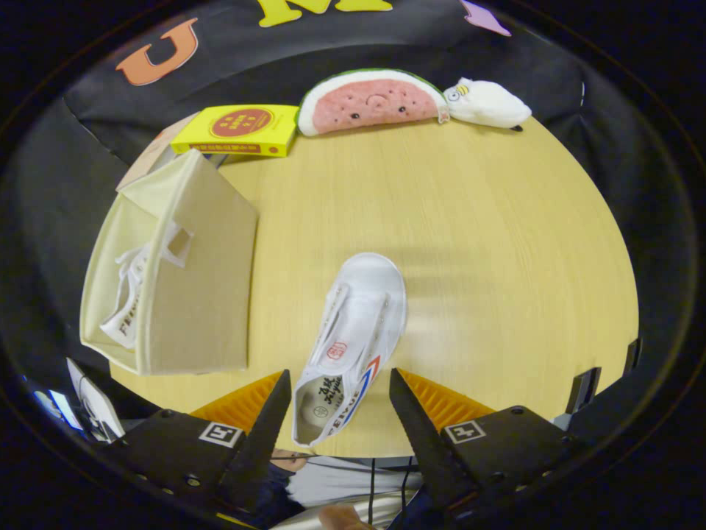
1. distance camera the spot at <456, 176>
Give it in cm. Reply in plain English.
Along the camera's viewing axis, the spot at <456, 176> is 32.1 centimeters out.
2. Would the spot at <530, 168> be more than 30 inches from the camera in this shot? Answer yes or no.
No.
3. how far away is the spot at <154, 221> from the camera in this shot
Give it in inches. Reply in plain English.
The range from the camera to the spot at <154, 221> is 10.8 inches.
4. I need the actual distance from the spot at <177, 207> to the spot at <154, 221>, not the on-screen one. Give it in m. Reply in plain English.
Going straight from the spot at <177, 207> to the spot at <154, 221> covers 0.209 meters.
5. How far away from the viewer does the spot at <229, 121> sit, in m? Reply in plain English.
Relative to the camera, the spot at <229, 121> sits at a depth of 0.345 meters.
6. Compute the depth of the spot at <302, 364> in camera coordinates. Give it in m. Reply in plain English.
Measured from the camera, the spot at <302, 364> is 0.236 meters away.
